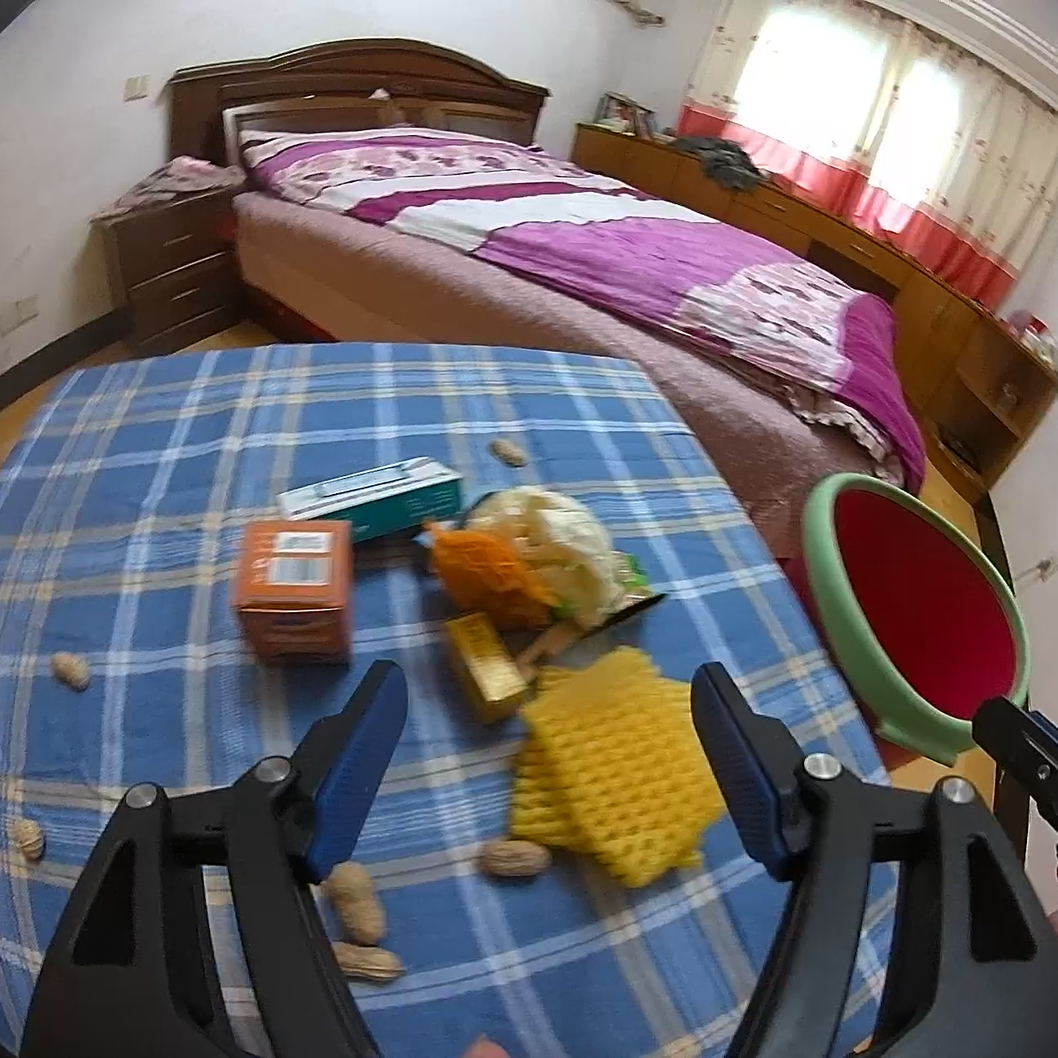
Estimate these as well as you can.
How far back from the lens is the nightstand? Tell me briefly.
The camera is 104.7 cm from the nightstand.
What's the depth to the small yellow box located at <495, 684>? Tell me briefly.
Depth: 18.8 cm.
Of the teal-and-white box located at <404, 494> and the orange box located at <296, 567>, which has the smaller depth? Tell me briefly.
The orange box, it seems.
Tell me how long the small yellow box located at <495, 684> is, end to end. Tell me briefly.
It's 4.5 cm long.
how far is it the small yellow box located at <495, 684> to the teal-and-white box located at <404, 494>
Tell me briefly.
Around 10.1 cm, point to point.
